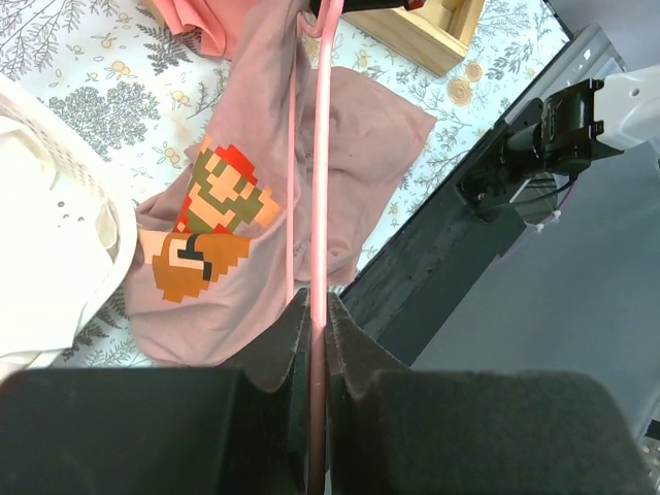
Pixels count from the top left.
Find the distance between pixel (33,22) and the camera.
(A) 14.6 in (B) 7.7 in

A

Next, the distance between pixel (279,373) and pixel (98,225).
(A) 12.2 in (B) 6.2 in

A

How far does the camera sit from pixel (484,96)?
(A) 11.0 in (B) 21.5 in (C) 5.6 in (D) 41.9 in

B

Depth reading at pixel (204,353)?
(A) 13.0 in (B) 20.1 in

A

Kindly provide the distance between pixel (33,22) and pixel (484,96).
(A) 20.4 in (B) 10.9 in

A

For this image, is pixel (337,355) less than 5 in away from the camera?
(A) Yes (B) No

A

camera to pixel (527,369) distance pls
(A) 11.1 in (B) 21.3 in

B

